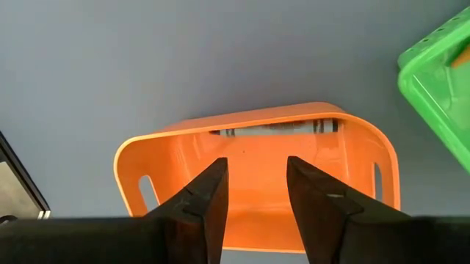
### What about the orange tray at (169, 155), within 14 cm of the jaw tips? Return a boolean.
True

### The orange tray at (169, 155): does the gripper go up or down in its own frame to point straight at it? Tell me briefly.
Go down.

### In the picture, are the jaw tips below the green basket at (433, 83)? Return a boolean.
True.

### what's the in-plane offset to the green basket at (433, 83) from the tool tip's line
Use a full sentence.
The move is 10.2 cm to the right and 3.3 cm up.

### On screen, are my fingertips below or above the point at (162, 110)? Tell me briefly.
The fingertips appear below the point at (162, 110) in the 2D image.

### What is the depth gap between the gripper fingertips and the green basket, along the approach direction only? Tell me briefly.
Around 4.0 cm forward.

